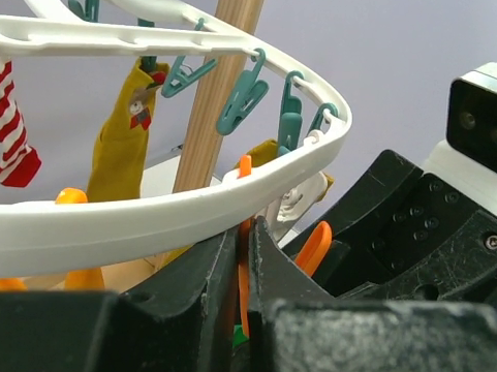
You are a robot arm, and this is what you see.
The arm's lateral step to align the jaws with the orange clip at (315, 248) is 3.0cm to the right.
